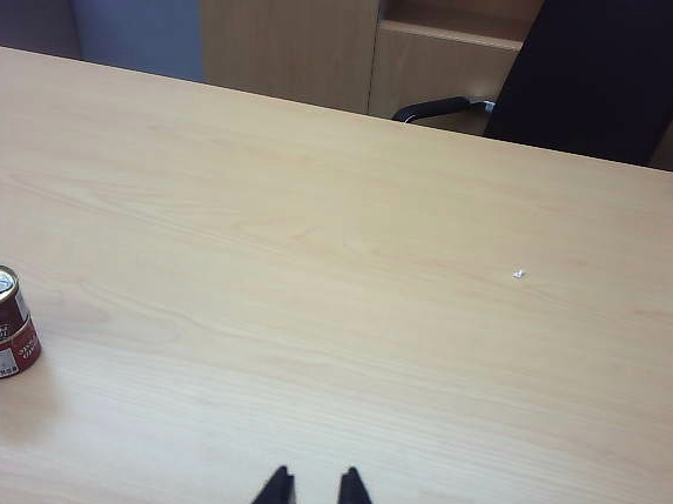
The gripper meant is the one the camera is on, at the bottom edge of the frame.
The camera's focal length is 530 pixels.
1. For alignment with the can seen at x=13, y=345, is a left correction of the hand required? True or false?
True
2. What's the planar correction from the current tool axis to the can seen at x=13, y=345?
Shift 265 millimeters to the left and 173 millimeters down.
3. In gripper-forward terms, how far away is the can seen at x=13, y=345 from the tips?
Looks like 253 millimeters.
